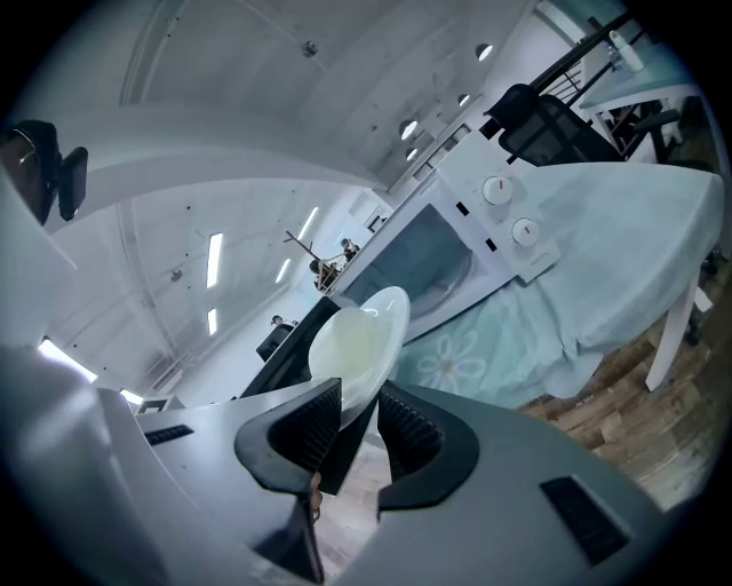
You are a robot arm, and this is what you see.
distance the microwave located at 442,256 to the plate located at 357,341: 24.4 centimeters
the microwave located at 442,256 distance to camera: 29.3 centimeters
the spot at pixel 277,215 depth from viewpoint: 375.8 centimeters
depth at the plate located at 357,341: 12.5 centimeters
